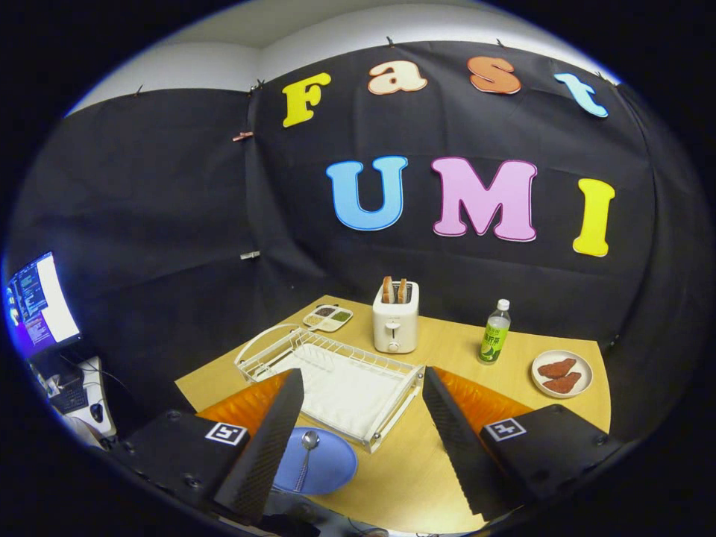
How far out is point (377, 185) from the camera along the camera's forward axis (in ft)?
2.687

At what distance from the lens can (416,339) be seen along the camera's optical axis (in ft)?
2.145

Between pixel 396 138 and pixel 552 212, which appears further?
pixel 396 138

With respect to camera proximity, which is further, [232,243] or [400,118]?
[232,243]

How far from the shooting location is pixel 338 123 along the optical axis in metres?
0.790

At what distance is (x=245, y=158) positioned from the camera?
1.003 metres

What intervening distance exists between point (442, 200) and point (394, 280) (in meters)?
0.382

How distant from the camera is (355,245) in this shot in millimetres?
942

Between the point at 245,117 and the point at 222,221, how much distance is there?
0.674 metres

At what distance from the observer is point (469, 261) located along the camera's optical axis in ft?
2.497

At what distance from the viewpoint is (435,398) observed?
0.368ft

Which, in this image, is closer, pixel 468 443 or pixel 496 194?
pixel 468 443

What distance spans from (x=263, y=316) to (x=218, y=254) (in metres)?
0.417

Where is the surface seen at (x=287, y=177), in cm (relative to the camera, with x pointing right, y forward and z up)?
(-31.1, 97.7, 46.3)

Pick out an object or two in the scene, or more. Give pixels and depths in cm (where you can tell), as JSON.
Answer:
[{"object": "round blue plate", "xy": [329, 466]}, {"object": "light wooden table", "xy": [403, 462]}, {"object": "green label", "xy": [495, 333], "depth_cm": 51.4}, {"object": "white two-slot toaster", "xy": [395, 321], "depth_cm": 60.4}, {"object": "small white divided tray", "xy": [327, 318], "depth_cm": 84.5}, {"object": "white wire dish rack", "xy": [336, 373]}]

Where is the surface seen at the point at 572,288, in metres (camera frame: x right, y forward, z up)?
(0.736, 0.596, -0.067)

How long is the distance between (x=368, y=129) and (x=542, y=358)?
1.021 meters

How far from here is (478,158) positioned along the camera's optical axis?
63.1 cm
